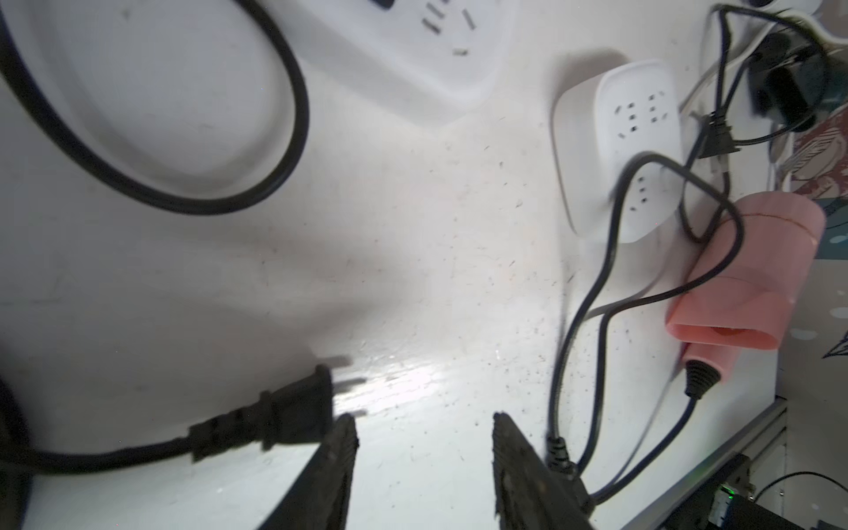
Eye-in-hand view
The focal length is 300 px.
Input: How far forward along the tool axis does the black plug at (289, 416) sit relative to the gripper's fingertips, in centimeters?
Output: The black plug at (289, 416) is 1.1 cm ahead.
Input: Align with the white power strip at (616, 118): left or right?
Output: Pretty sure it's right.
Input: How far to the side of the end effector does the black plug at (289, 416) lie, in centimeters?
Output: Around 4.9 cm left.
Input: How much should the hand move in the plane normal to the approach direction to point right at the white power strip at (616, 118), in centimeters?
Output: Shift 10.9 cm right and 7.8 cm up.
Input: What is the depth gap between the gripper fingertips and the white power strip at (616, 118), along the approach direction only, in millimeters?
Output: The white power strip at (616, 118): 120 mm.
